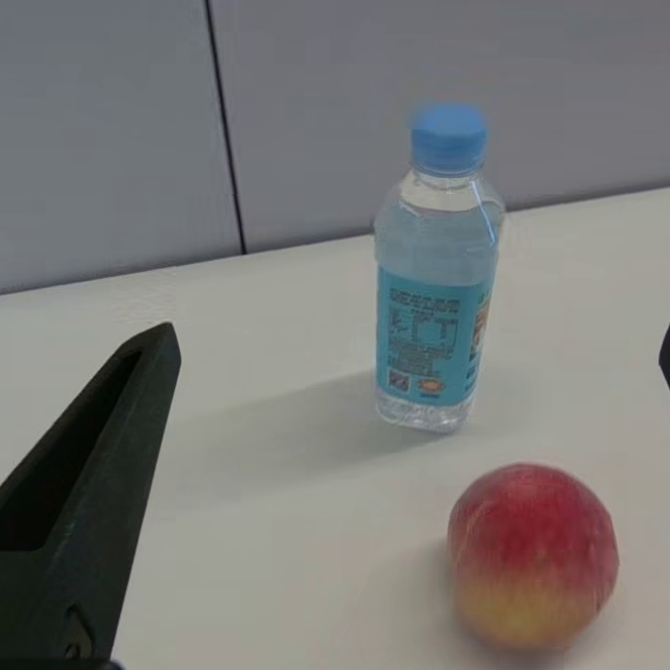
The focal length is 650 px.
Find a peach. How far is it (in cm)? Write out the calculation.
Pixel: (529, 532)
Opposite edges: (533, 464), (533, 649)
Span in the image = 649 - 464 = 185 px
Physical span ≈ 7.5 cm
Distance = focal length · physical span / span in the image = 650 · 7.5 / 185 = 26.4 cm
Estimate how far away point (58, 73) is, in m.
0.387
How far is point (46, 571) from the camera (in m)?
0.070
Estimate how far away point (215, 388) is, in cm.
40.7
